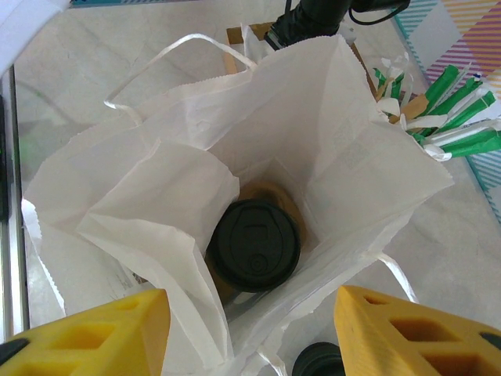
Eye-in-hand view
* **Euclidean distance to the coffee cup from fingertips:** 18.8 centimetres
